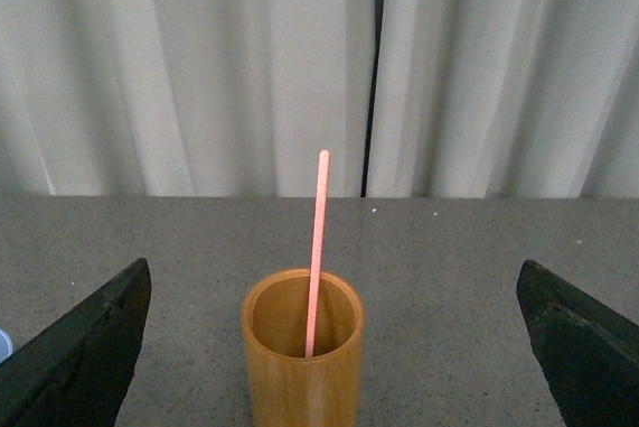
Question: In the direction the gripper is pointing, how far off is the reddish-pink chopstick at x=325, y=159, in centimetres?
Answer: That'd be 19.5cm.

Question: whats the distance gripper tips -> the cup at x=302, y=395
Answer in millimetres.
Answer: 203mm in a straight line.

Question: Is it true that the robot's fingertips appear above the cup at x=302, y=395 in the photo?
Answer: Yes.

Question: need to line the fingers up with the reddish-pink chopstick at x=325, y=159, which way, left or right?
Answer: Right, judging by the image.

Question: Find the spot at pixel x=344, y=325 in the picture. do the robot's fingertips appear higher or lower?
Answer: The robot's fingertips are higher in the picture.

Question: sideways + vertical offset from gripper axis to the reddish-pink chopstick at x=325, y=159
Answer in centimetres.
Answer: It's 1.6cm to the right and 7.7cm down.

